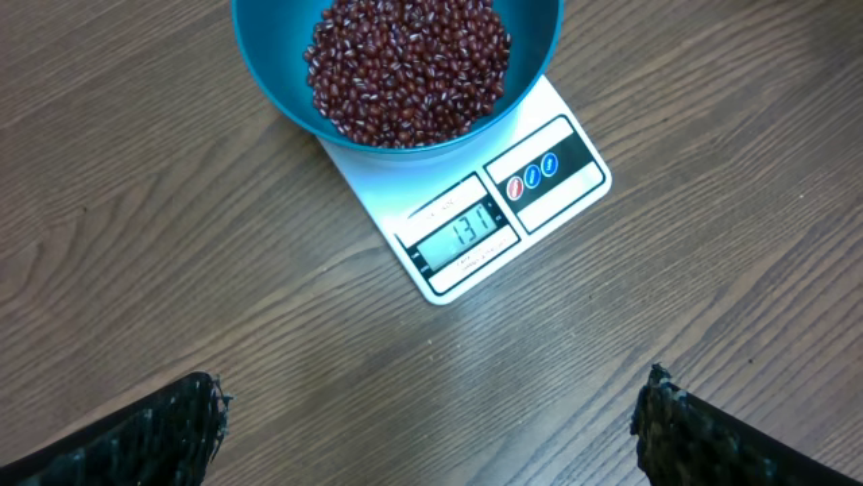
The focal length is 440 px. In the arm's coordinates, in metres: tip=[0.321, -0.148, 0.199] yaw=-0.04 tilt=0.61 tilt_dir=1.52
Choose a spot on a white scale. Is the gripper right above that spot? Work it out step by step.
White scale: pixel (465, 204)
Spot straight below the gripper: (428, 340)
Offset right in the image ≈ 0.023 m
Offset up in the image ≈ 0.089 m
Image right, in the arm's axes = (cos(yaw), sin(yaw)) = (cos(-0.04), sin(-0.04)) = (0.999, -0.040)
Image up, in the arm's axes = (-sin(yaw), cos(yaw)) = (0.040, 0.999)
Move = offset right × image right + offset up × image up = 0.023 × (0.999, -0.040) + 0.089 × (0.040, 0.999) = (0.027, 0.088) m
Target = tip + move = (0.321, -0.148) + (0.027, 0.088) = (0.348, -0.060) m
Distance to move = √(0.027² + 0.088²) = 0.092 m
Lined up (within 0.02 m)? 0.092 ≥ 0.02, so no
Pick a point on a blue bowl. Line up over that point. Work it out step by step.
Blue bowl: pixel (274, 22)
Spot straight below the gripper: (428, 340)
Offset right in the image ≈ -0.089 m
Offset up in the image ≈ 0.182 m
Image right, in the arm's axes = (cos(yaw), sin(yaw)) = (cos(-0.04), sin(-0.04)) = (0.999, -0.040)
Image up, in the arm's axes = (-sin(yaw), cos(yaw)) = (0.040, 0.999)
Move = offset right × image right + offset up × image up = -0.089 × (0.999, -0.040) + 0.182 × (0.040, 0.999) = (-0.082, 0.185) m
Target = tip + move = (0.321, -0.148) + (-0.082, 0.185) = (0.239, 0.037) m
Distance to move = √((-0.082)² + 0.185²) = 0.202 m
Lined up before moving (within 0.02 m)? 0.202 ≥ 0.02, so no
